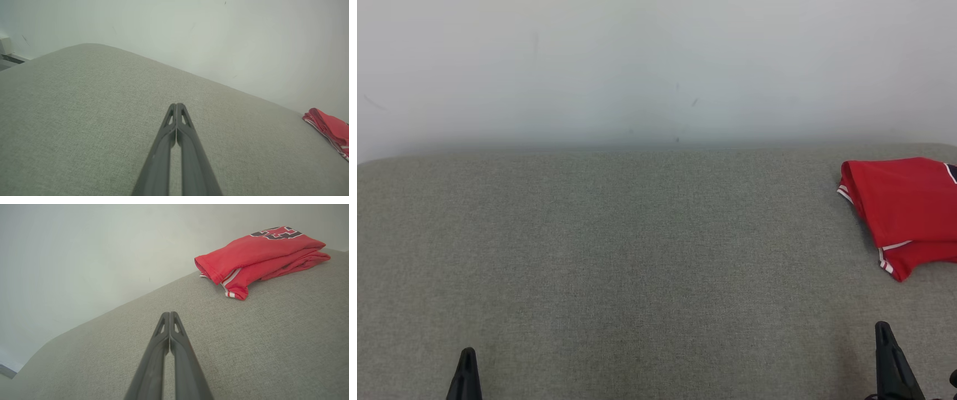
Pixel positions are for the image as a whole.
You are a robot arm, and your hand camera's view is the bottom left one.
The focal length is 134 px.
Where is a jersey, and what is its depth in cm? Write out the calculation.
Position in the image: (255, 258)
Endpoints: (213, 281), (311, 237)
Span in the image = sqrt((311 - 213)^2 + (281 - 237)^2) = 107 px
Physical span: about 20.1 cm
Depth = focal length * physical span / span in the image = 134 * 20.1 / 107 = 25.2 cm
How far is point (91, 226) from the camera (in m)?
0.496
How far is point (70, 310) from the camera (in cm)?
67.4
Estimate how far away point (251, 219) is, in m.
0.515
